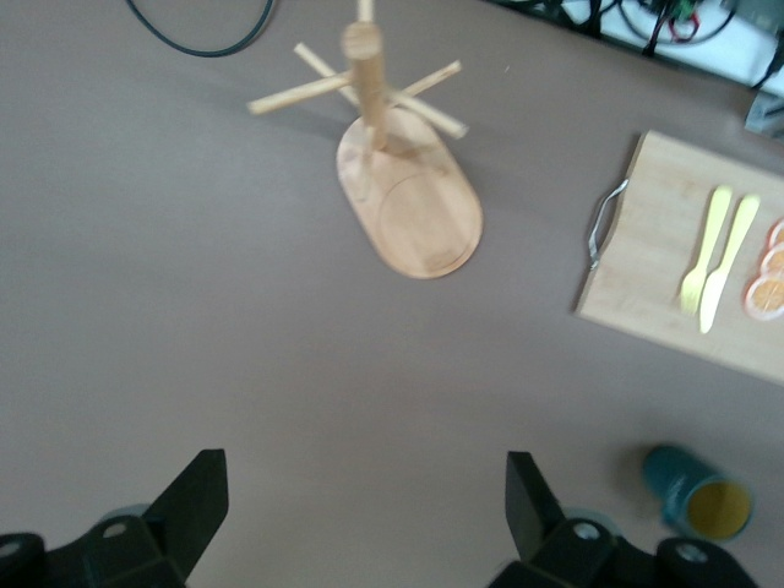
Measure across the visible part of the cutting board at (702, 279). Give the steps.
True span ≈ 24.2 cm
Edge pixels: (679, 349), (743, 164)
Span in the image = sqrt((743 - 679)^2 + (349 - 164)^2) = 196 px
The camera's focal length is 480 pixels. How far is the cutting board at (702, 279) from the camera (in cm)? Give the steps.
Depth = focal length * true span / span in the image = 480 * 24.2 / 196 = 59.3 cm
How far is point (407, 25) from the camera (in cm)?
57.5
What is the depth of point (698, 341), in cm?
60.4
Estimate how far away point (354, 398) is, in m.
0.620
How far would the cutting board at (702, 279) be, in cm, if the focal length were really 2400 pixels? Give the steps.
Depth = focal length * true span / span in the image = 2400 * 24.2 / 196 = 296.3 cm
